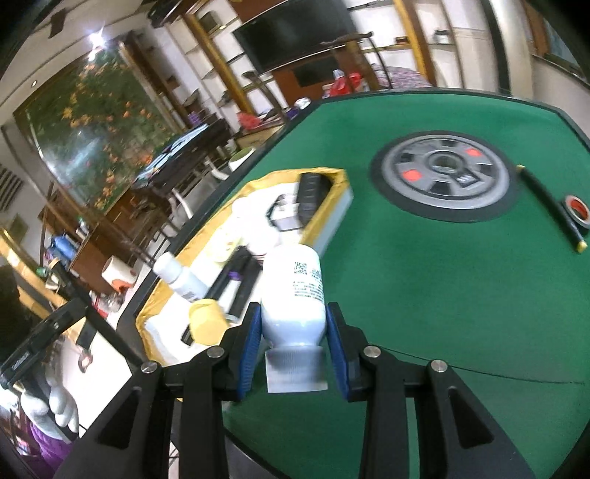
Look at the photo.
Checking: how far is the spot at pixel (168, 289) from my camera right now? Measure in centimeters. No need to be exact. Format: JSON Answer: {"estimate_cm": 29}
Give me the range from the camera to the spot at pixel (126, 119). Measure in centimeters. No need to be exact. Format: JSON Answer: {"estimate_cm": 202}
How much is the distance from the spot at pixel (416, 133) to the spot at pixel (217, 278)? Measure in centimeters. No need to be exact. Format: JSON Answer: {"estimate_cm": 41}
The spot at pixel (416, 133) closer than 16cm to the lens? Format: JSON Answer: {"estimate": false}
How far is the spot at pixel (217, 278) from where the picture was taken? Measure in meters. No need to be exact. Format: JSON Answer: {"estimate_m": 0.27}
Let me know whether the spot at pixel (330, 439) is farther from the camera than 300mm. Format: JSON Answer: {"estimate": false}
